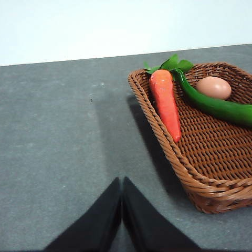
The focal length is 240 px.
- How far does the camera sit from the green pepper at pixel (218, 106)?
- Approx. 37.2 cm.
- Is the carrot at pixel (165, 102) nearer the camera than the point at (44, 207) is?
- No.
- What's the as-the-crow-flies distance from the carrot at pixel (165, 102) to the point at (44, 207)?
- Approx. 22.0 cm.
